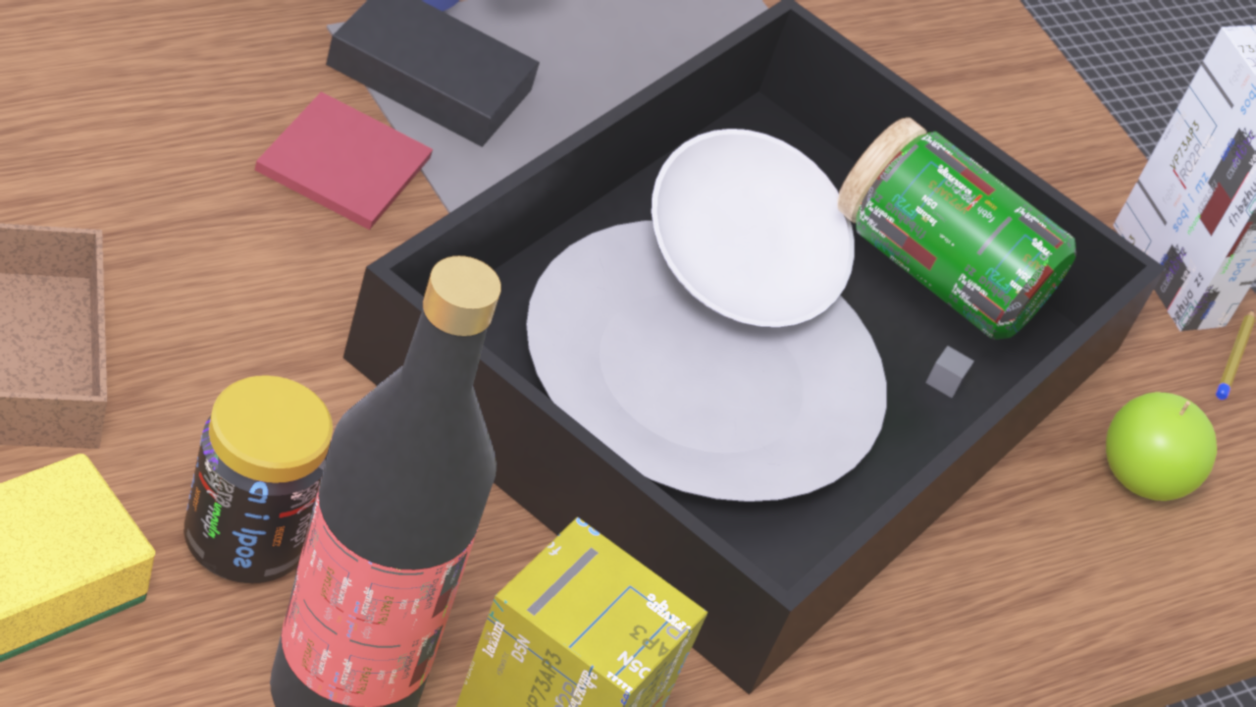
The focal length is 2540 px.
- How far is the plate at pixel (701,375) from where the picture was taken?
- 148 centimeters.
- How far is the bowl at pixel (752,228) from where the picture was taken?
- 154 centimeters.
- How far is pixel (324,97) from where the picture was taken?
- 156 centimeters.
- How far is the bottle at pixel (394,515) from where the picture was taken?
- 113 centimeters.
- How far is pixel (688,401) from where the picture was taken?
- 147 centimeters.
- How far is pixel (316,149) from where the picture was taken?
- 153 centimeters.
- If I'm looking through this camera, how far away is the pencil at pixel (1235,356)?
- 162 centimeters.
